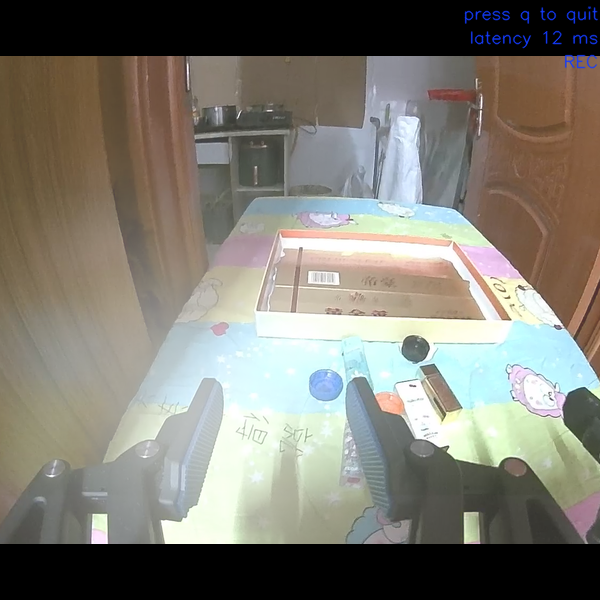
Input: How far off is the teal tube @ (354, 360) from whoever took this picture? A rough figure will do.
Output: about 309 mm
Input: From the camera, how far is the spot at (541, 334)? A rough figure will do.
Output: about 351 mm
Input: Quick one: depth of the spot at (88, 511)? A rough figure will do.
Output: about 59 mm
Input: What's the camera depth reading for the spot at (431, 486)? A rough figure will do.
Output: about 61 mm
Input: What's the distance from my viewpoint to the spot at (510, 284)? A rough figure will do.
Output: about 459 mm
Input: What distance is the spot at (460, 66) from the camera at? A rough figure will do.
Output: about 1731 mm
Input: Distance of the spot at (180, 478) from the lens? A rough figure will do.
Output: about 67 mm
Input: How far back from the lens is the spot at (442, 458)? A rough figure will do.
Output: about 69 mm
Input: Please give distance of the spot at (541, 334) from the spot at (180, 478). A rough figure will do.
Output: about 454 mm
